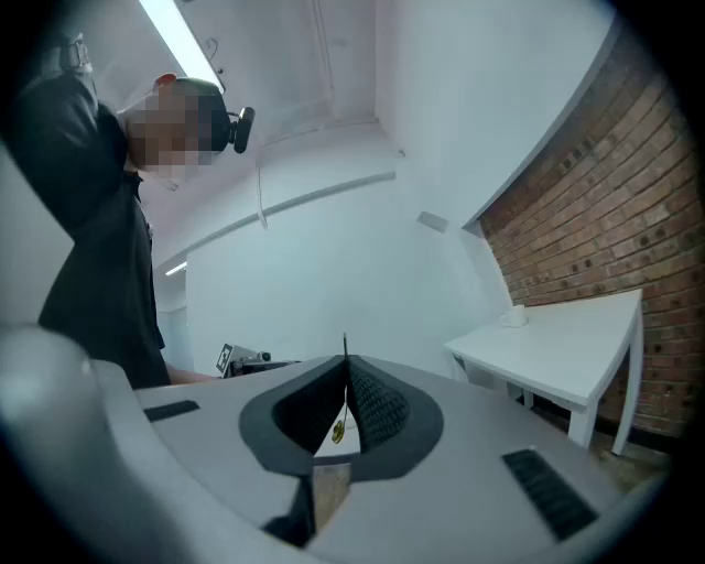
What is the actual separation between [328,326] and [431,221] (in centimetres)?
110.4

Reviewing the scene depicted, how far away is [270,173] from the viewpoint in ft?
4.851

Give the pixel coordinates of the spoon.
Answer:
[345, 347]

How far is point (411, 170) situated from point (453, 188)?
46.3 cm

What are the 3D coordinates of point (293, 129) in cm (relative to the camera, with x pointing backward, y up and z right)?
(-166.9, 192.9, -75.7)

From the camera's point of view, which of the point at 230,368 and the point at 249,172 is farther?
the point at 249,172

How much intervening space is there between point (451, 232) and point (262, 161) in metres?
2.088

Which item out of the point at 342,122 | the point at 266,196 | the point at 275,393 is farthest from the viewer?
the point at 342,122

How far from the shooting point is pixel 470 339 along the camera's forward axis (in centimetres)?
76.0

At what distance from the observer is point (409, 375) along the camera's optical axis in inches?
3.11

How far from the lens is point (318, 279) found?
1210 millimetres

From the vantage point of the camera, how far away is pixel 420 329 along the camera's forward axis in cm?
106.3

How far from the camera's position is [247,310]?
1182mm

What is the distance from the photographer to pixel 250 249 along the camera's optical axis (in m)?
1.319

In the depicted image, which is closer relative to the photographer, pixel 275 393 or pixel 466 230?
pixel 275 393

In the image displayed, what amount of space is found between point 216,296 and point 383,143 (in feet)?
7.329

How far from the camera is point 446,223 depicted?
1.111 m

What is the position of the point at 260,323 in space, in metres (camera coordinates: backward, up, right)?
(-1.150, -0.351, -0.696)
